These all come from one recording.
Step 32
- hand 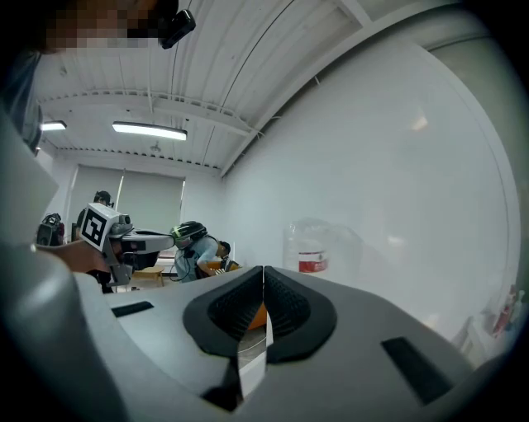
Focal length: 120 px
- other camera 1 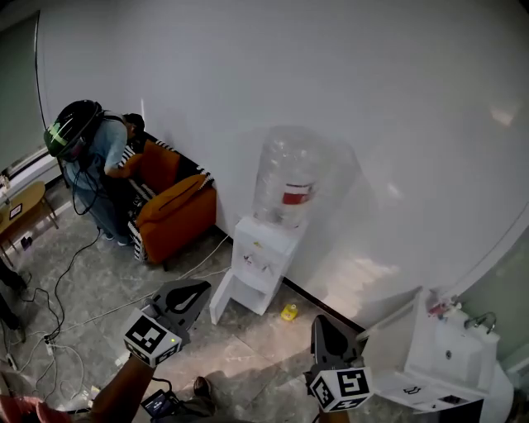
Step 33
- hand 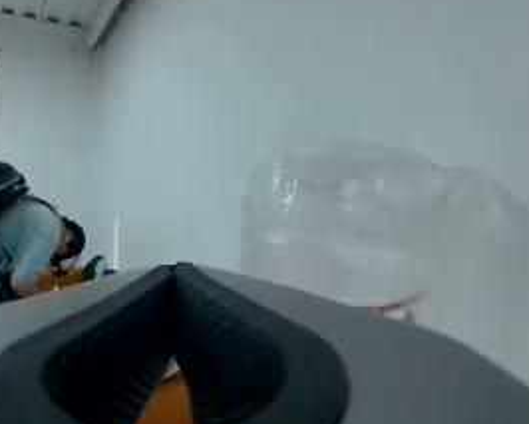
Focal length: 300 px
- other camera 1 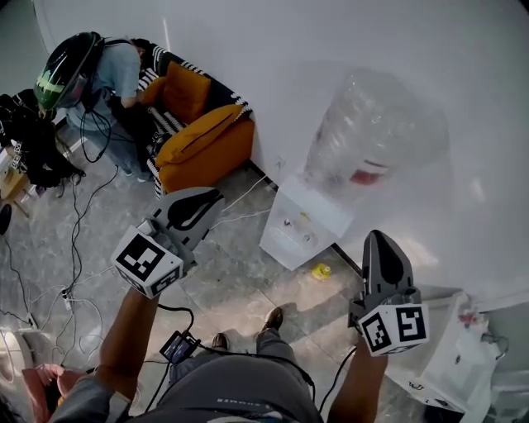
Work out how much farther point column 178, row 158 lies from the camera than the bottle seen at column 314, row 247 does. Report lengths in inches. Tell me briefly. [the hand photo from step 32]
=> About 82.8 in.
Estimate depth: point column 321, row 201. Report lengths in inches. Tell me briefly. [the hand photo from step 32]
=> It's 34.2 in away.
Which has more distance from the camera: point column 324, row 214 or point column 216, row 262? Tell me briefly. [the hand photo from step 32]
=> Point column 216, row 262 is the more distant one.
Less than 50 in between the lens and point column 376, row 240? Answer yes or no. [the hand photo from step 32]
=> Yes
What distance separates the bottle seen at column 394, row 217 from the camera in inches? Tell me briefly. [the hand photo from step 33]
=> The camera is 12.9 in from the bottle seen at column 394, row 217.
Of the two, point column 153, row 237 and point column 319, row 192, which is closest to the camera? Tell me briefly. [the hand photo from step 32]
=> Pretty sure it's point column 153, row 237.
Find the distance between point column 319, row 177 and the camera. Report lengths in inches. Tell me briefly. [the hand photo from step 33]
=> The depth is 13.8 in.
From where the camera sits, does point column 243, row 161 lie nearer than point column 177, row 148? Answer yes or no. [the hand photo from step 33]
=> Yes
